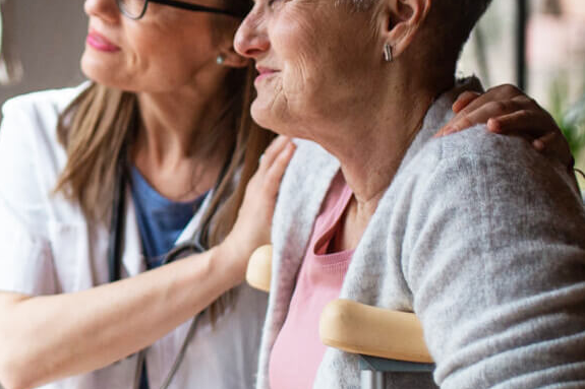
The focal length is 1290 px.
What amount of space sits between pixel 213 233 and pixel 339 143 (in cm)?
35

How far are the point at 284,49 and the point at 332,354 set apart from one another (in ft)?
1.05

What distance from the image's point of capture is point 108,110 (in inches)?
68.8

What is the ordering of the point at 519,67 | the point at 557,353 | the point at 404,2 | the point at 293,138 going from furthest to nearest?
the point at 519,67 > the point at 293,138 > the point at 404,2 > the point at 557,353

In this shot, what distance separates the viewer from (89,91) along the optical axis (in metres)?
1.81

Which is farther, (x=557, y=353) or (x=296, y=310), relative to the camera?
(x=296, y=310)

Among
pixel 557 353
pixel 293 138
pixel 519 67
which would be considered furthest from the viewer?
pixel 519 67

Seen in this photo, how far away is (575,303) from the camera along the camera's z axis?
1.06 m

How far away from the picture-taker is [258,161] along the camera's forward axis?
1.70 meters

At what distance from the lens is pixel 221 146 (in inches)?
69.6

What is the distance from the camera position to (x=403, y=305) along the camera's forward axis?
123 centimetres

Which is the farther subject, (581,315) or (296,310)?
(296,310)

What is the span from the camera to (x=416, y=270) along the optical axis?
1.17m

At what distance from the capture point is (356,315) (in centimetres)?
115

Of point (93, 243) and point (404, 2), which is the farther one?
point (93, 243)

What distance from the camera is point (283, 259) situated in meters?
1.48

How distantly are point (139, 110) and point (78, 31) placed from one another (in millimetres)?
698

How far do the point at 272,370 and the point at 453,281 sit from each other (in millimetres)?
423

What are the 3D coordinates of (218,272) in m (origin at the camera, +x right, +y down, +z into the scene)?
(-0.09, 0.10, 1.58)

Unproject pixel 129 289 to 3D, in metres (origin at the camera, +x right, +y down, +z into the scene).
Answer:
(-0.20, 0.12, 1.60)

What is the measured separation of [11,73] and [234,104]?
66 centimetres

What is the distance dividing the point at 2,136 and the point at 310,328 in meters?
0.59

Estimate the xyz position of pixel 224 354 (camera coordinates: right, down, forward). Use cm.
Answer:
(-9, 22, 174)
